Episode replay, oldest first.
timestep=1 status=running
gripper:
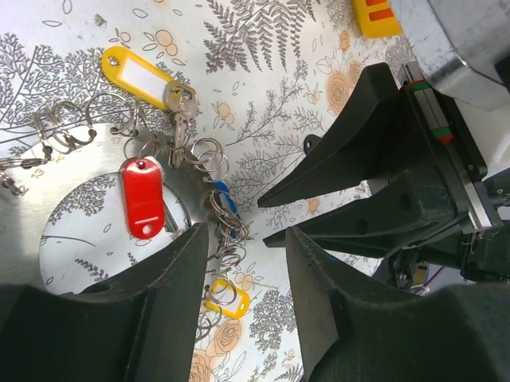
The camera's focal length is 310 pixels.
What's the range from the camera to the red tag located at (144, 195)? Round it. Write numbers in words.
eighteen centimetres
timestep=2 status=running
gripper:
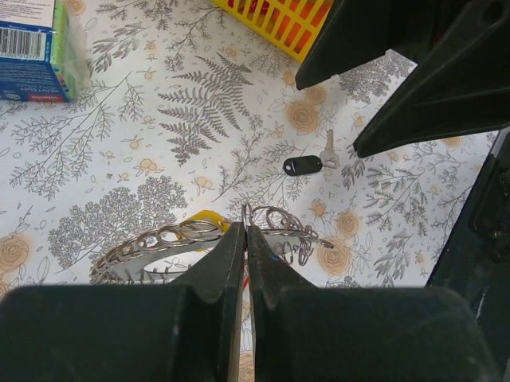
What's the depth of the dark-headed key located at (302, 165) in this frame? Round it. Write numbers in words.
thirty-six centimetres
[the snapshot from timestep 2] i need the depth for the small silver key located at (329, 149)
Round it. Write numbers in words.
thirty-eight centimetres
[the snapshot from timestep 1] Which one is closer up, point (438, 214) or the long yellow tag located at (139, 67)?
point (438, 214)
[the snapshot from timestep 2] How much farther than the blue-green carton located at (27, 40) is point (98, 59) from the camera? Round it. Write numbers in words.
eight centimetres
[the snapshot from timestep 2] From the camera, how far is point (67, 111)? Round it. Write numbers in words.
thirty-two centimetres
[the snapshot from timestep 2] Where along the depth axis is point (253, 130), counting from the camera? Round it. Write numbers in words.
thirty-six centimetres
